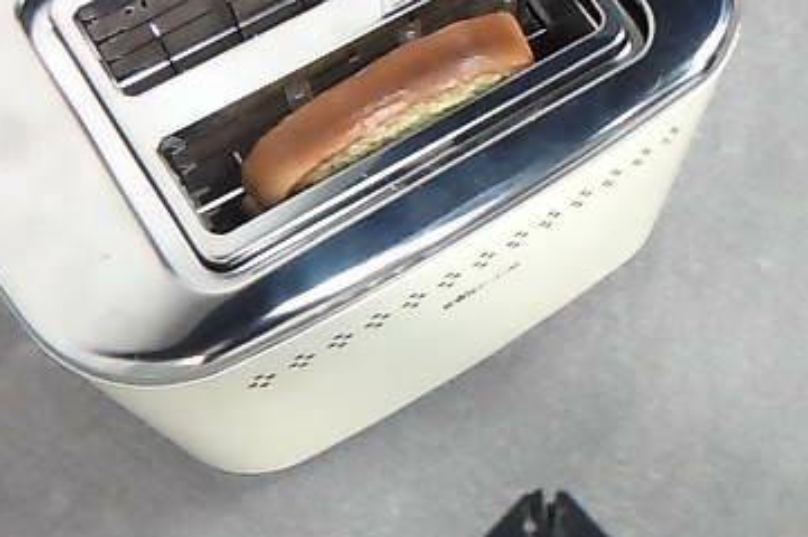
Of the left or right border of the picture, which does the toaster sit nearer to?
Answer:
Left.
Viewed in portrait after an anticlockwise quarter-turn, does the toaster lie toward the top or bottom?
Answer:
Bottom.
